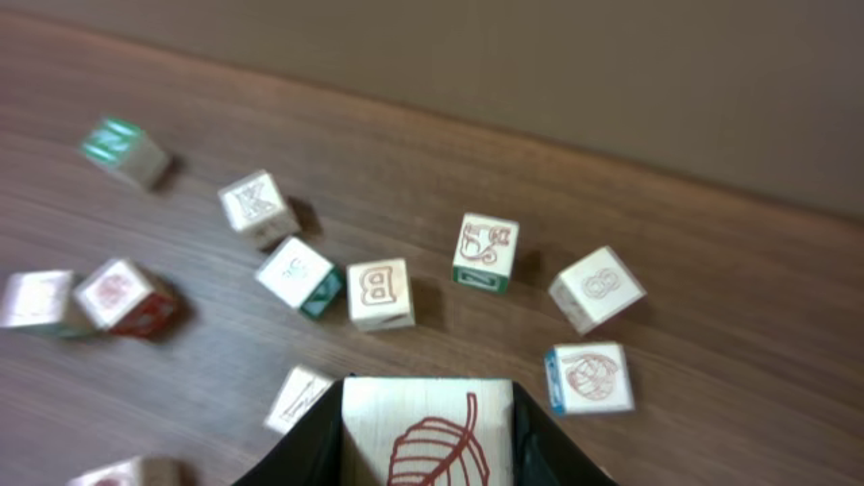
With equal real widths, which would appear narrower in the image: the red leaf drawing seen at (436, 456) or the green-marked cube seen at (483, 255)? Format: JSON
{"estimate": "the green-marked cube"}

If the green-marked cube seen at (483, 255) were perfectly sharp in this shot, would any blur on the red leaf drawing come from it being in front of the focus or behind the focus? Format: JSON
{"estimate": "in front of the focus"}

Suppose you tipped the photo onto its side so its top edge faced right. Which of the red leaf drawing or the green-marked cube seen at (483, 255) would sit nearer the left edge? Format: JSON
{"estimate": "the red leaf drawing"}

